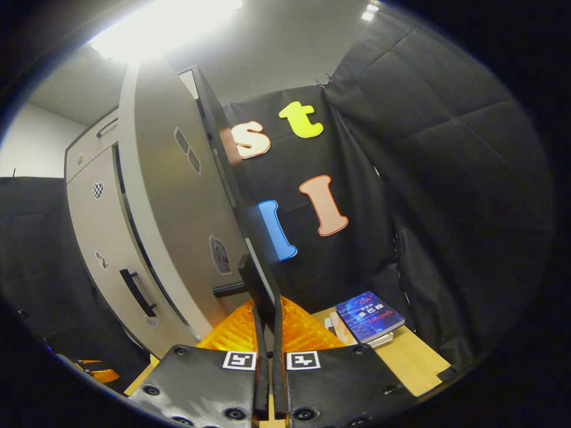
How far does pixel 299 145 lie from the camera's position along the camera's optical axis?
0.903 m

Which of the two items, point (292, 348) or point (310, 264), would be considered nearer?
point (292, 348)

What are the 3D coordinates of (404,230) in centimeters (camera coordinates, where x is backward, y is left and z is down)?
(-80.1, -58.3, 8.9)

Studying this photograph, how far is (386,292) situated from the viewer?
87.8 cm

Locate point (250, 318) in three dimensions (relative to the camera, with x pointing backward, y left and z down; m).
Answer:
(-0.100, 0.020, 0.074)

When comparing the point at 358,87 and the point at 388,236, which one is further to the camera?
the point at 388,236

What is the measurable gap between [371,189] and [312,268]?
524 mm

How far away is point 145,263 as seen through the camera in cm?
32.4

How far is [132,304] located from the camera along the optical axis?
327 mm

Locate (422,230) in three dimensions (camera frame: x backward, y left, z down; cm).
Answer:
(-67.6, -60.0, 7.8)

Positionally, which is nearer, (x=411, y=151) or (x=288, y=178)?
(x=411, y=151)

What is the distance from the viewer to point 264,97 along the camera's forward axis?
91.6cm

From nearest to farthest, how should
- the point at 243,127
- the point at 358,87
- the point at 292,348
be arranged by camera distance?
the point at 292,348 < the point at 358,87 < the point at 243,127

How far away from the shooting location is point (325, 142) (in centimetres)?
92.1

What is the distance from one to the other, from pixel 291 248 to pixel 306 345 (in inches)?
30.01

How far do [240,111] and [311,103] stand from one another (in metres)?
0.411

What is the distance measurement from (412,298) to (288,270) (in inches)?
27.23

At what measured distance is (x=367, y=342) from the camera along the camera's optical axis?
0.430 m

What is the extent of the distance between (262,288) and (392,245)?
3.100 ft

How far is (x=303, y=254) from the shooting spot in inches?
34.66

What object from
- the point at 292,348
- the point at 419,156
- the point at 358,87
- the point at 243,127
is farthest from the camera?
the point at 243,127

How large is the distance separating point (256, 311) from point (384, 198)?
3.010ft

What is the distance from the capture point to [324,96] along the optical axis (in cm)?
94.3
